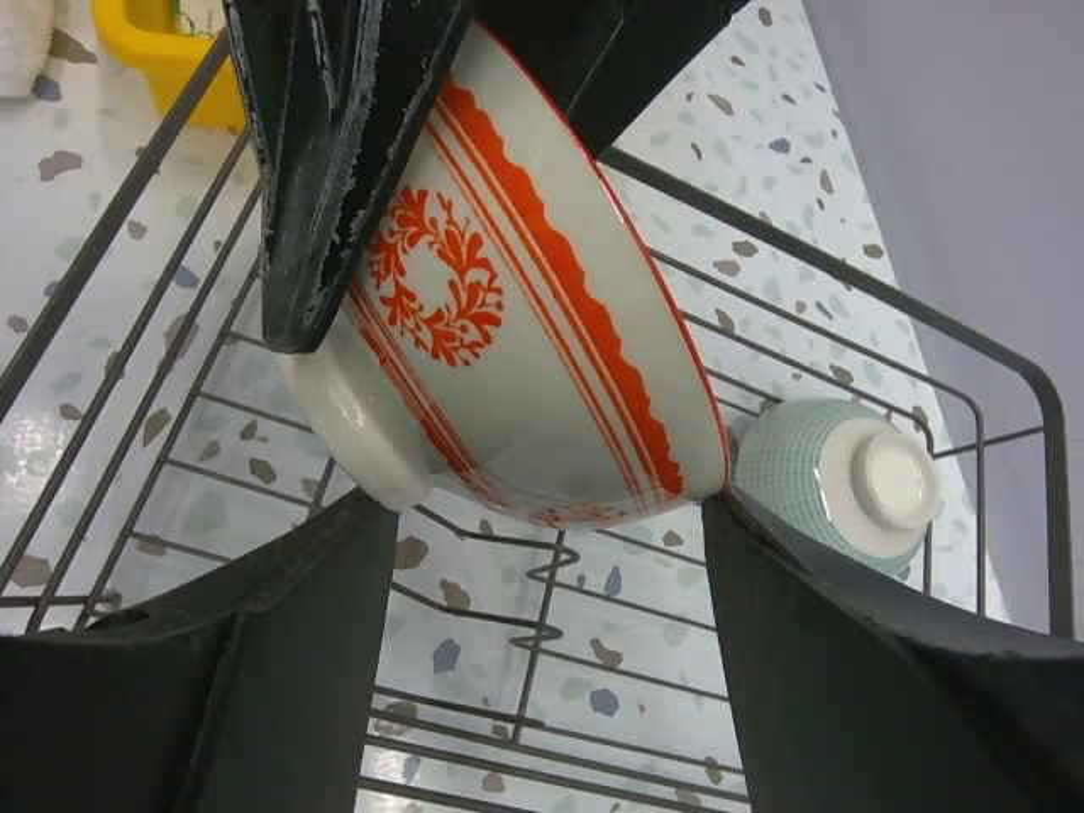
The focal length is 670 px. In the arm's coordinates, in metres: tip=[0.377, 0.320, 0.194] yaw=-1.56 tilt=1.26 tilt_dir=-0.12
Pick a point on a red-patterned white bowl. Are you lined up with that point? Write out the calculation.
Red-patterned white bowl: at (505, 363)
Spot straight below the gripper: (549, 497)
Gap right in the image ≈ -0.026 m
Gap up in the image ≈ 0.006 m
Image right, in the arm's axes = (cos(yaw), sin(yaw)) = (cos(-1.56), sin(-1.56)) = (0.011, -1.000)
Image up, in the arm's axes = (-sin(yaw), cos(yaw)) = (1.000, 0.011)
Move = gap right × image right + gap up × image up = -0.026 × (0.011, -1.000) + 0.006 × (1.000, 0.011) = (0.006, 0.026) m
Goal = tip + move = (0.377, 0.320) + (0.006, 0.026) = (0.383, 0.346) m
Distance to move = √(0.006² + 0.026²) = 0.027 m
Lined up (within 0.02 m)? 0.027 ≥ 0.02, so no
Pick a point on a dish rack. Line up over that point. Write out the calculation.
Dish rack: at (495, 741)
Spot straight below the gripper: (549, 497)
Gap right in the image ≈ 0.045 m (measured parallel to the ground, though from here the point appears left of the landing spot)
Gap up in the image ≈ -0.068 m
Image right, in the arm's axes = (cos(yaw), sin(yaw)) = (cos(-1.56), sin(-1.56)) = (0.011, -1.000)
Image up, in the arm's axes = (-sin(yaw), cos(yaw)) = (1.000, 0.011)
Move = gap right × image right + gap up × image up = 0.045 × (0.011, -1.000) + (-0.068) × (1.000, 0.011) = (-0.068, -0.046) m
Goal = tip + move = (0.377, 0.320) + (-0.068, -0.046) = (0.309, 0.274) m
Distance to move = √((-0.068)² + (-0.046)²) = 0.082 m
Already lined up (within 0.02 m)? 0.082 ≥ 0.02, so no
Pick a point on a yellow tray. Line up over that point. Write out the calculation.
Yellow tray: at (138, 33)
Spot straight below the gripper: (549, 497)
Gap right in the image ≈ -0.136 m
Gap up in the image ≈ 0.201 m
Image right, in the arm's axes = (cos(yaw), sin(yaw)) = (cos(-1.56), sin(-1.56)) = (0.011, -1.000)
Image up, in the arm's axes = (-sin(yaw), cos(yaw)) = (1.000, 0.011)
Move = gap right × image right + gap up × image up = -0.136 × (0.011, -1.000) + 0.201 × (1.000, 0.011) = (0.200, 0.138) m
Goal = tip + move = (0.377, 0.320) + (0.200, 0.138) = (0.577, 0.458) m
Distance to move = √(0.200² + 0.138²) = 0.243 m
Already lined up (within 0.02 m)? 0.243 ≥ 0.02, so no
